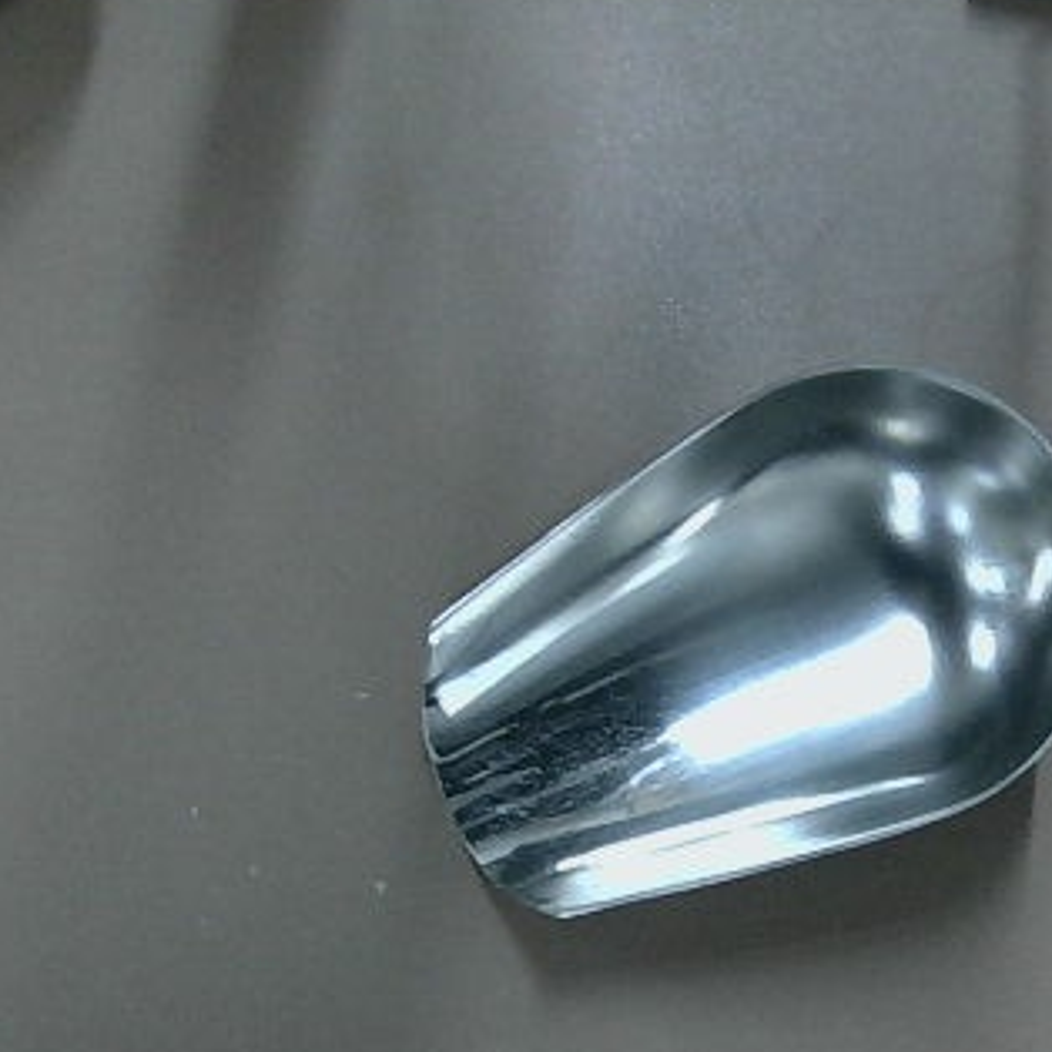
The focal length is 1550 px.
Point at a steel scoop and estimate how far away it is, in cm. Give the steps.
Position in the image: (778, 638)
Edges: (903, 369), (1028, 775)
Size in pixels = sqrt((1028 - 903)**2 + (775 - 369)**2) = 425 px
Physical size ~ 9.0 cm
Depth = focal length * physical size / size in pixels = 1550 * 9.0 / 425 = 32.8 cm
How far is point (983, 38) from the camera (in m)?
0.390
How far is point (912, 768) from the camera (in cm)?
33.1
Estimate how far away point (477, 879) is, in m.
0.344
